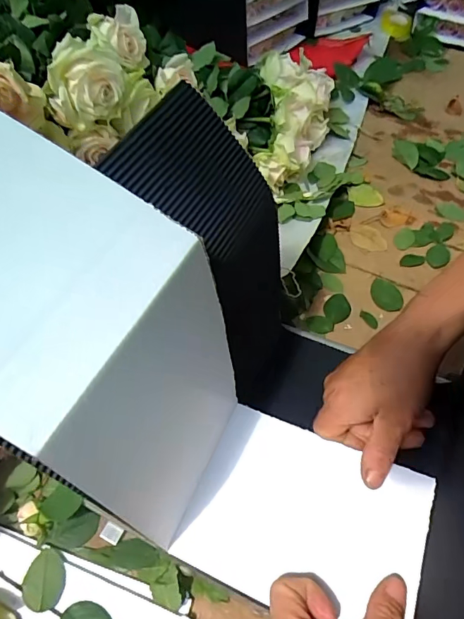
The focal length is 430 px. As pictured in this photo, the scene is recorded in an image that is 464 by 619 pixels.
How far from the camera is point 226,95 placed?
22.94 inches

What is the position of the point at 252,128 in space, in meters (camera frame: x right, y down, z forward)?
(0.027, -0.245, 0.588)

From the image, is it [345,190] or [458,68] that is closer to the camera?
[345,190]

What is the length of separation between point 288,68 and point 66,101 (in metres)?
0.31

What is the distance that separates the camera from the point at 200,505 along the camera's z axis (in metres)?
0.32

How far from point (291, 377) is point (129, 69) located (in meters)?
0.33

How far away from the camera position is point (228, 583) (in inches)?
11.28

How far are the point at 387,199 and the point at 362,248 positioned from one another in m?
0.09

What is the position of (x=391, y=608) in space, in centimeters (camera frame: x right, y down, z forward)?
(9.2, 17.3, 25.1)

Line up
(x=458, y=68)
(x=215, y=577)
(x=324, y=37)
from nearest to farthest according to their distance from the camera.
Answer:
1. (x=215, y=577)
2. (x=458, y=68)
3. (x=324, y=37)

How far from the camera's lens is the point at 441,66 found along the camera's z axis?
0.73m

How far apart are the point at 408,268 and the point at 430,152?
0.684 ft

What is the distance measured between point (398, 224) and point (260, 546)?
1.261ft

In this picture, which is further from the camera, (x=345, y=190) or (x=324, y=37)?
(x=324, y=37)

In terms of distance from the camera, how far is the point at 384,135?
2.012 feet

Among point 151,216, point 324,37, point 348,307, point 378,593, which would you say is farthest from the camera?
point 324,37

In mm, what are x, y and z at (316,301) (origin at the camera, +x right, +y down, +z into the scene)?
(90, -9, 461)

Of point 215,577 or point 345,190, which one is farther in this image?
point 345,190

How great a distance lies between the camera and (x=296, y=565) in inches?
11.50

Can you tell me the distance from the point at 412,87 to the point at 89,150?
547 mm

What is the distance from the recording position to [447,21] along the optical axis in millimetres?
743

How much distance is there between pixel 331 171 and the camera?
56.3 centimetres

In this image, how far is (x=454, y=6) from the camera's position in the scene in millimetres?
724
